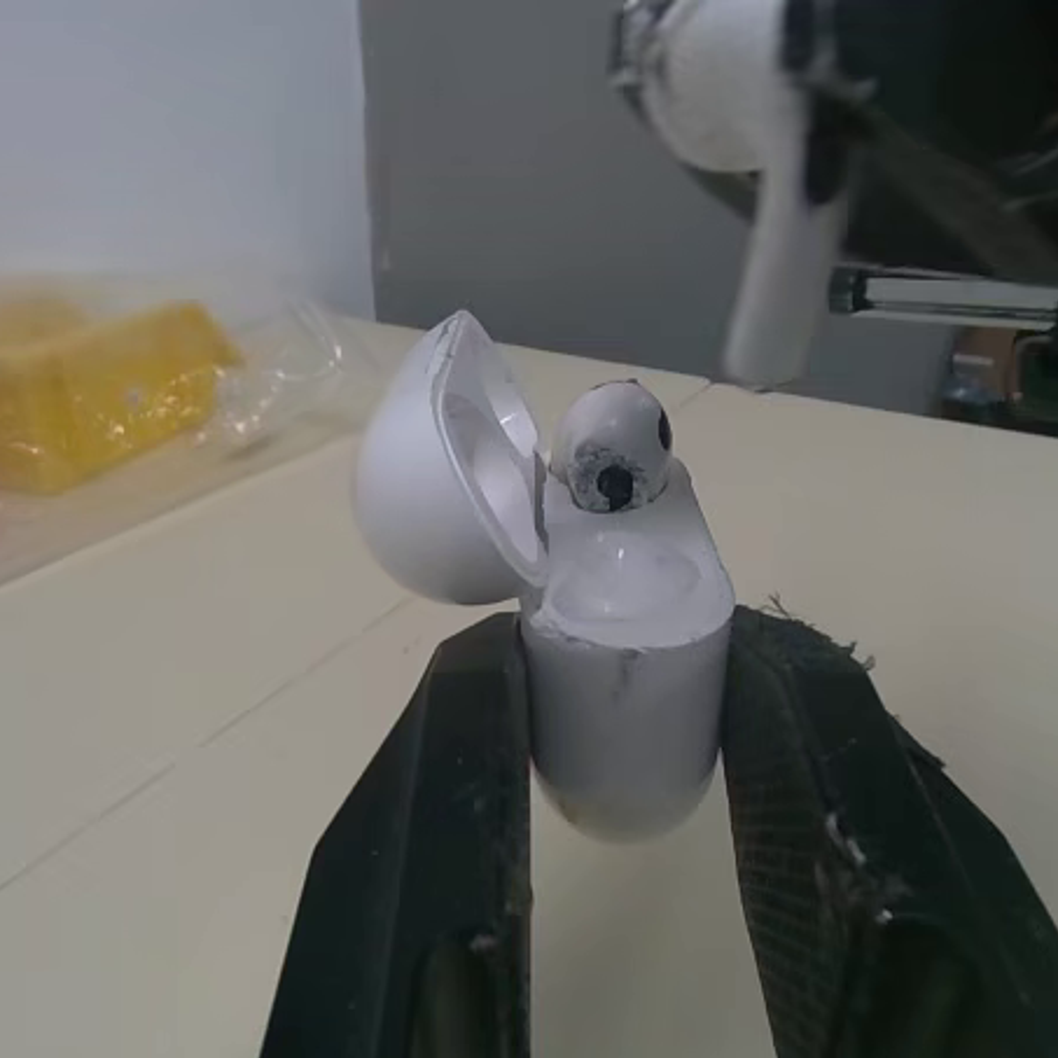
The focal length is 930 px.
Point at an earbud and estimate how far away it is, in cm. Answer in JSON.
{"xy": [613, 437], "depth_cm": 9.0}
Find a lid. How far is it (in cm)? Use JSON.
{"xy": [447, 461], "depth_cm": 7.9}
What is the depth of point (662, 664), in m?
0.081
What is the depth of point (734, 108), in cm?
6.6
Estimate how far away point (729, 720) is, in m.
0.086
